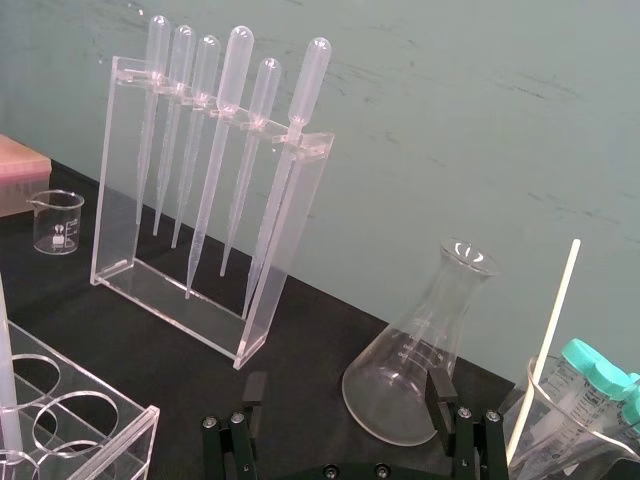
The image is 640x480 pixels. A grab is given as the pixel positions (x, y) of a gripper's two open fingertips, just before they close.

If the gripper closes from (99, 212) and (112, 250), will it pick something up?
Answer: No

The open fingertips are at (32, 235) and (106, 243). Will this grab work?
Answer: No

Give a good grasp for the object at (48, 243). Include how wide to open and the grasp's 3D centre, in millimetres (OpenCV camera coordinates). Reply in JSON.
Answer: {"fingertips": [[14, 225], [95, 228]], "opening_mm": 63, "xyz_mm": [-248, -18, 363]}

